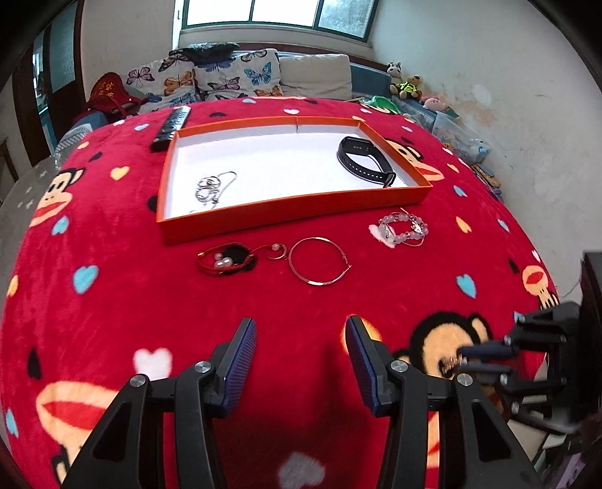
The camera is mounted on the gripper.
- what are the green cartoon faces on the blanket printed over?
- the cartoon faces are actually brown and tan with red mouths, and they're printed on a red background.
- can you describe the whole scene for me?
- a gripper is reaching over a surface covered by a bright red blanket with cartoon faces and hearts on it. a shallow box and several pieces of jewelry are laid out on top. behind it there are patterned cushions, a window and some plush toys.
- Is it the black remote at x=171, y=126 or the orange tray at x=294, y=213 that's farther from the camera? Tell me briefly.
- Looks like the black remote.
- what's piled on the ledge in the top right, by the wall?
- some stuffed toys
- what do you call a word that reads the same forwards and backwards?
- a palindrome
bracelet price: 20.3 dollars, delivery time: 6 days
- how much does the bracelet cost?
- 20.3 dollars
